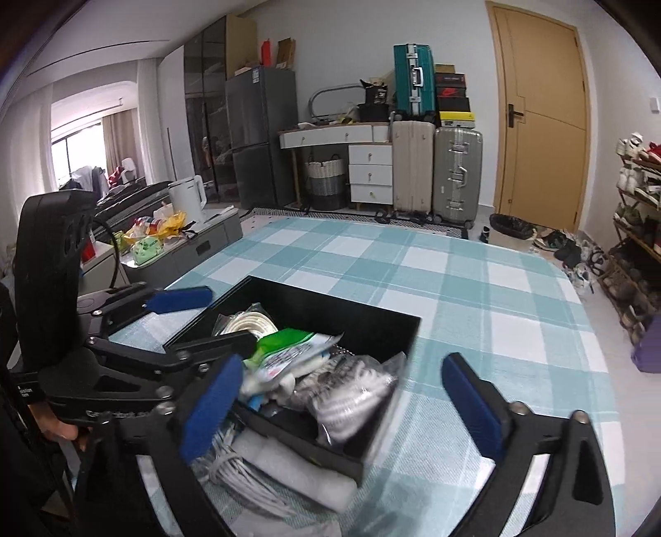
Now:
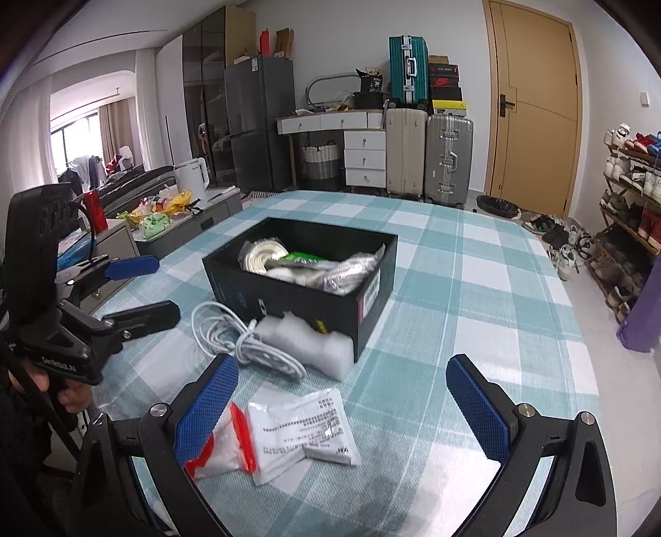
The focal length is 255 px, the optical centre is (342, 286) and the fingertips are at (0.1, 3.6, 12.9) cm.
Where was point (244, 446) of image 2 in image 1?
out of view
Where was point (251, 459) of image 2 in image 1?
out of view
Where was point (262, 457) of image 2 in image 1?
out of view
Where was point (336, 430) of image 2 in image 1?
out of view
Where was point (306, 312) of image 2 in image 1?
[295, 450]
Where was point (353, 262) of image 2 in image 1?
[360, 389]
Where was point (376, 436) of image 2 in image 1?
out of view
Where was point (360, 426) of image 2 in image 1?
out of view
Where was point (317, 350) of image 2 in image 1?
[311, 490]
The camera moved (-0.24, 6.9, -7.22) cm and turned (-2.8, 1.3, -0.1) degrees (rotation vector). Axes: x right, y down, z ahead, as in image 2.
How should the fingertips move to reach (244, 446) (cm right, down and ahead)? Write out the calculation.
Same point in image 1: out of view, so can't triangulate
Estimated depth ≈ 13.7 cm
Right of the camera ≈ -6.6 cm
Down from the camera ≈ 10.8 cm
From the fingertips = (right, down, depth) - fingertips = (-6.6, 10.8, 13.7) - (0.1, 3.6, 12.9) = (-6.7, 7.2, 0.8) cm
If I closed now, would that point be between the fingertips? no
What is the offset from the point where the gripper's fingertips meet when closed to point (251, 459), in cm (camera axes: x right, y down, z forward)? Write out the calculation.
Same point in image 1: out of view, so can't triangulate
Estimated depth ≈ 13.1 cm
Right of the camera ≈ -6.0 cm
Down from the camera ≈ 11.5 cm
From the fingertips = (right, down, depth) - fingertips = (-6.0, 11.5, 13.1) - (0.1, 3.6, 12.9) = (-6.1, 7.9, 0.2) cm
If I closed now, would that point be between the fingertips? no
